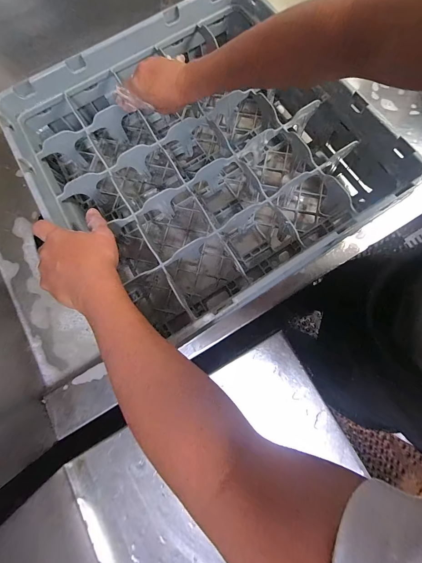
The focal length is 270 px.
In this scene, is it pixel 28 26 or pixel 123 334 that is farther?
pixel 28 26

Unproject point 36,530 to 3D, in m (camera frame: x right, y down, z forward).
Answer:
(-0.227, 0.313, 0.433)

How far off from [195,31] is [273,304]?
0.536 m

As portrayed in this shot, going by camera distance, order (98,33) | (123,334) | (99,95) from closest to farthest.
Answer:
(123,334)
(99,95)
(98,33)

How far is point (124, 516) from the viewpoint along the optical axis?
477 mm

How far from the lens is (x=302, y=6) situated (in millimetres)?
235

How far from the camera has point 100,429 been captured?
49.7 centimetres

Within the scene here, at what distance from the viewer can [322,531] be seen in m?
0.186

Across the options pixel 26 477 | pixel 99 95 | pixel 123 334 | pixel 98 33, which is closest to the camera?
pixel 123 334

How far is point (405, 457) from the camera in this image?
494mm

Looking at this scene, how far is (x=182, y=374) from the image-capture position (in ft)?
0.854

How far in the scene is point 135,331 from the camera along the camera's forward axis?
0.282 m

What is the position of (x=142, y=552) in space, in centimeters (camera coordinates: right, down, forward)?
(-9.6, 37.4, 47.2)

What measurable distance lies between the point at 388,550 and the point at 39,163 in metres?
0.572

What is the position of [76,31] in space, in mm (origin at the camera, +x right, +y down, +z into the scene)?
(-297, -561, 514)

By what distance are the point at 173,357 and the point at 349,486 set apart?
16.2 cm

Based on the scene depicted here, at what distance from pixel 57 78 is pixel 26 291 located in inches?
15.15

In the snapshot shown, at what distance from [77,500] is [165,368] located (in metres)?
0.377

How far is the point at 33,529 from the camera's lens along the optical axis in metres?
0.431

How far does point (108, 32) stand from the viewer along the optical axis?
1.749 feet

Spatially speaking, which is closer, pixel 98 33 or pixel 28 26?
pixel 28 26

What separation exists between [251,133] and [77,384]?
0.545 m

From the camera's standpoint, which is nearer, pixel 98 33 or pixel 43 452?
pixel 43 452
